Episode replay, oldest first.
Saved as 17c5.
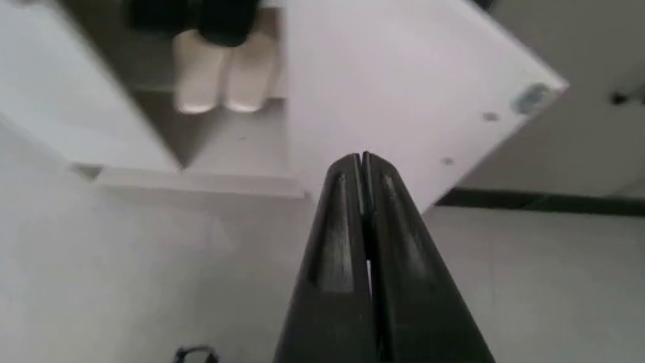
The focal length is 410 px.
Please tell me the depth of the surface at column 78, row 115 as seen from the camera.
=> 73.1 centimeters
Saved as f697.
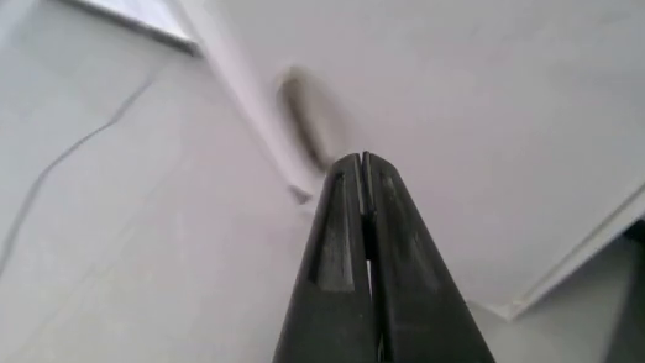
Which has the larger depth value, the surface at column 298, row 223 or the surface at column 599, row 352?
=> The surface at column 298, row 223
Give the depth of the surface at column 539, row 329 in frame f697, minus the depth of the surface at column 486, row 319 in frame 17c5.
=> -30.2 centimeters
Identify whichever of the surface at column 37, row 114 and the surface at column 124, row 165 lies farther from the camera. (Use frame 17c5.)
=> The surface at column 124, row 165
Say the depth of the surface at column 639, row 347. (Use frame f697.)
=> 61.2 centimeters
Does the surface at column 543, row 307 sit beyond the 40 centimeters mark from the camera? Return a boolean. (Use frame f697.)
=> True
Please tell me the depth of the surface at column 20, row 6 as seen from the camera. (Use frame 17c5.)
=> 48.7 centimeters
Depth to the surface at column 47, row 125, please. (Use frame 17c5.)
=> 77.9 centimeters
